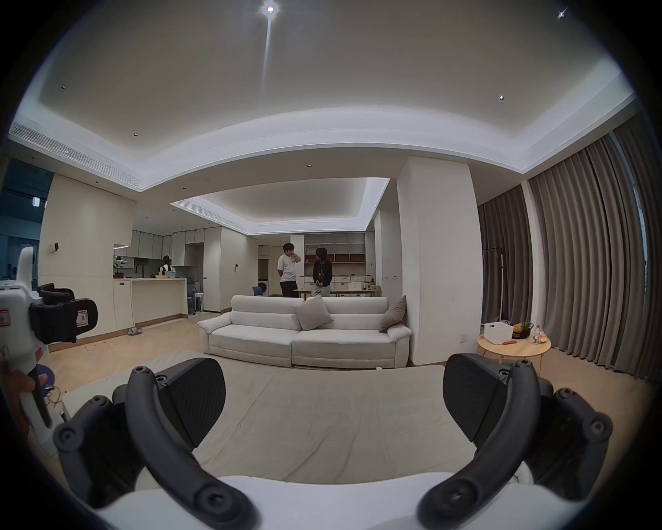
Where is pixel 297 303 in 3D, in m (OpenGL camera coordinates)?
(-0.459, -0.531, -2.644)

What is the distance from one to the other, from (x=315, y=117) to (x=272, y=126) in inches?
19.21

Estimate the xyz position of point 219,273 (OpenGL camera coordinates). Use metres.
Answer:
(-2.983, -0.230, -4.726)

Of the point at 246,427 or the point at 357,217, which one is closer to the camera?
the point at 246,427

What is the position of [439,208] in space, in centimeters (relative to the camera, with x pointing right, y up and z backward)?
(113.6, 59.1, -179.7)

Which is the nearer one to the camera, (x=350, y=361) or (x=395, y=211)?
(x=350, y=361)

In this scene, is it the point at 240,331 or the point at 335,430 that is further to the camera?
the point at 240,331

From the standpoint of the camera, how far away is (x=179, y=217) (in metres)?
3.589

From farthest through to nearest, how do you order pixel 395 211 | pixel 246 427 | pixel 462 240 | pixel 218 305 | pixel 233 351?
1. pixel 218 305
2. pixel 395 211
3. pixel 233 351
4. pixel 462 240
5. pixel 246 427

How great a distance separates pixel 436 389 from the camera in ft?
2.587

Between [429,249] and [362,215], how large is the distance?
3438 millimetres

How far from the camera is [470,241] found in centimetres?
175.7

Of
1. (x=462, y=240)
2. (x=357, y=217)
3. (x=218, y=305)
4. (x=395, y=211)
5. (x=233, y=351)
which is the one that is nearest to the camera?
(x=462, y=240)

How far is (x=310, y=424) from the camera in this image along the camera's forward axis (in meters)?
0.616

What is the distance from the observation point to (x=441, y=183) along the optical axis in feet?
5.904

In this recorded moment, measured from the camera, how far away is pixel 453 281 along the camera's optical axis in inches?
69.41

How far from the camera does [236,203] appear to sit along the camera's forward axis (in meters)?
4.040

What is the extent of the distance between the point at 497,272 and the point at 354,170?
3035 mm

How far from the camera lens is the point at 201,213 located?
145.18 inches

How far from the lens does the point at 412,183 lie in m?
1.836

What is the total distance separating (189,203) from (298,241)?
3474 mm

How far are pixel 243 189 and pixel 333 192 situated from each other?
1.768m

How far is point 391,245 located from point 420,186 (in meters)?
2.071
